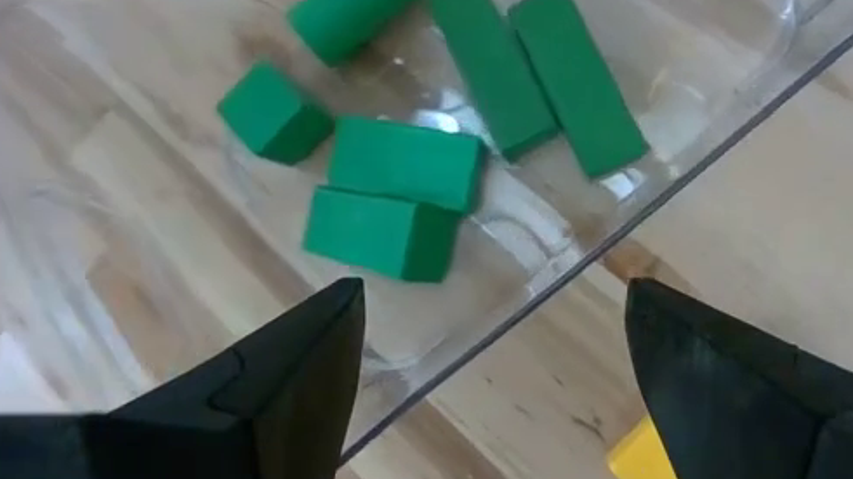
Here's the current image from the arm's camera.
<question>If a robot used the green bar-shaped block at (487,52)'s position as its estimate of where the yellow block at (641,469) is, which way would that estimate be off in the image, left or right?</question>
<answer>left</answer>
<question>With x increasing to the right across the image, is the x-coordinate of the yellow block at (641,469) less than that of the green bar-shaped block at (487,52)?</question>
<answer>no</answer>
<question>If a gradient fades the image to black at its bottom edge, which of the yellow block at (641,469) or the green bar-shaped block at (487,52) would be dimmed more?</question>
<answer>the yellow block</answer>
